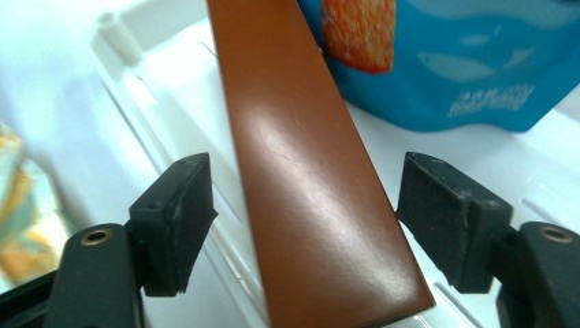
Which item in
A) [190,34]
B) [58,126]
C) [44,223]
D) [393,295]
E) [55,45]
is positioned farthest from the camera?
[55,45]

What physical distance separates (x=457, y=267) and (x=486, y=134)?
0.407ft

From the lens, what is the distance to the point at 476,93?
14.3 centimetres

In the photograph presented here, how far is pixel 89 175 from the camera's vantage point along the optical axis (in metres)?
0.191

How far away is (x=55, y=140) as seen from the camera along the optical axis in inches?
8.28

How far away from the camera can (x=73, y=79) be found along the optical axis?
0.241 m

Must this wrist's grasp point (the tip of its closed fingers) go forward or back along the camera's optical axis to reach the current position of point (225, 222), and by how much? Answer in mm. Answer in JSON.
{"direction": "forward", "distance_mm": 49}

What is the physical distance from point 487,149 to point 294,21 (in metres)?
0.124

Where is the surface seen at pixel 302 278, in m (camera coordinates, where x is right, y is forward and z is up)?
(0.004, 0.082, -0.032)

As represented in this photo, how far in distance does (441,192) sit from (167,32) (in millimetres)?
240

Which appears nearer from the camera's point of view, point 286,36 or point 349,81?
point 286,36

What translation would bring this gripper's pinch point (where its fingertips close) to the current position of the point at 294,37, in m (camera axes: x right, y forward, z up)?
(-0.006, 0.023, 0.064)

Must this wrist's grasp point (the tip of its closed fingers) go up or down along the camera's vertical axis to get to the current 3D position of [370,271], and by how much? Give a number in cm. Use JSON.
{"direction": "down", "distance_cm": 2.3}

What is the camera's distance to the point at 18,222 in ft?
0.408

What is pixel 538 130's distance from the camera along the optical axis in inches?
6.43

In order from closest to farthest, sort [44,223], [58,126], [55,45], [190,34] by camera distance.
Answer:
[44,223] → [58,126] → [190,34] → [55,45]

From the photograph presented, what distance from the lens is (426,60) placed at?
0.134 metres

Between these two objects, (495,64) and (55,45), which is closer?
(495,64)

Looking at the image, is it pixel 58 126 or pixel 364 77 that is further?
pixel 58 126

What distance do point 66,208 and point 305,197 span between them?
169mm

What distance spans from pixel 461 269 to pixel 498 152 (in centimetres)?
11.8

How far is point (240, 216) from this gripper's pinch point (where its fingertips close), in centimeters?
6.5

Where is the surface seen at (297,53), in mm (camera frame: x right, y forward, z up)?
(4, 128, 47)

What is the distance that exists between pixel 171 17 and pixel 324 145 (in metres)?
0.202

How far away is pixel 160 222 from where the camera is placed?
0.065 meters

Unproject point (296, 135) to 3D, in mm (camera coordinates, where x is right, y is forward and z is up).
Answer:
(2, 102, 9)

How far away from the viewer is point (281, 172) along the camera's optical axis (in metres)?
0.096
